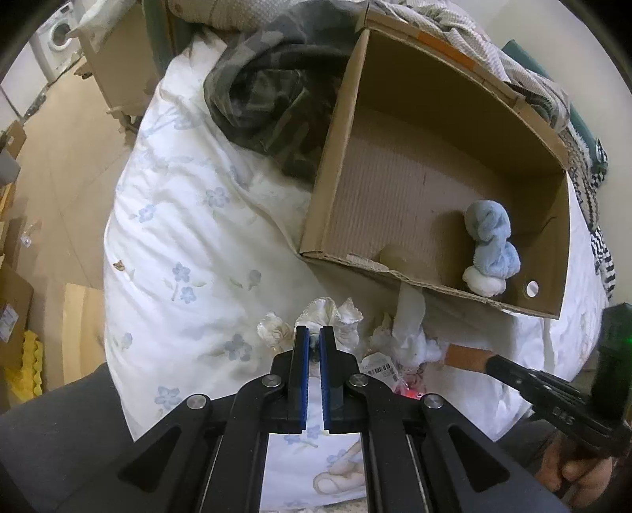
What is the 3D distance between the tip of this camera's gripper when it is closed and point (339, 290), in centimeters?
7.5

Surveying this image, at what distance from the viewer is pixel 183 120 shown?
20.8 cm

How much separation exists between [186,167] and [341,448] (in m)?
0.293

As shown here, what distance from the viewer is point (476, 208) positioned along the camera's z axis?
0.199m

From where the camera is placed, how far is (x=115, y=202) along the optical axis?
0.184 m

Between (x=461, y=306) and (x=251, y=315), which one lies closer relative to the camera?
(x=251, y=315)

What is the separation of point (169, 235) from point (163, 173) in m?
0.070

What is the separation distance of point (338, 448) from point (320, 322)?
13.3cm

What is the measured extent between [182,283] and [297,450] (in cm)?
16.9

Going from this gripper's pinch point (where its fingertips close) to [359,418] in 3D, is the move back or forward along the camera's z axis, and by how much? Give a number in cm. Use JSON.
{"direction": "back", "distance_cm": 6.5}

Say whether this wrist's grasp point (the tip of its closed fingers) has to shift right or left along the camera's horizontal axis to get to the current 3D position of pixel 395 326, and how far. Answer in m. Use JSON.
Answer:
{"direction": "right", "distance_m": 0.064}

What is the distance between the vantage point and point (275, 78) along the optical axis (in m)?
0.183

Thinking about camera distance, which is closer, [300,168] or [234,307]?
[234,307]

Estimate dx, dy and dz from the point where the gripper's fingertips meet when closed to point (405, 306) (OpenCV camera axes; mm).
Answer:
(70, -6, 43)

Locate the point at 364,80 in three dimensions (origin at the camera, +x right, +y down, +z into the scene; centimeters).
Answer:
(4.8, -17.6, 17.5)

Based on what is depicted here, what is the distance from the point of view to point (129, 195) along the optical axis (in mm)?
186

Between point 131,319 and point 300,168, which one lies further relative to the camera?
point 300,168

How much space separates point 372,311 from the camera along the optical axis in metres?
0.205

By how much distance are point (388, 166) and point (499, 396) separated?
318 mm

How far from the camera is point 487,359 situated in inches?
6.48

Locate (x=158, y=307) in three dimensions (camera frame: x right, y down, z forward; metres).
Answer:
(-0.126, 0.032, 0.167)

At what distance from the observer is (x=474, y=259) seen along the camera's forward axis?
0.697 ft

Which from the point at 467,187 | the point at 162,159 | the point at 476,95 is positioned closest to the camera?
the point at 476,95

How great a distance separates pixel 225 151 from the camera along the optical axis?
8.11 inches

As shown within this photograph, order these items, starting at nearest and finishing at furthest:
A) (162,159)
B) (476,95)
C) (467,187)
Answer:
(476,95)
(162,159)
(467,187)

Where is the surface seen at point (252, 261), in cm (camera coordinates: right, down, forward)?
(-4.8, -0.6, 19.1)

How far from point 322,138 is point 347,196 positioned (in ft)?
0.204
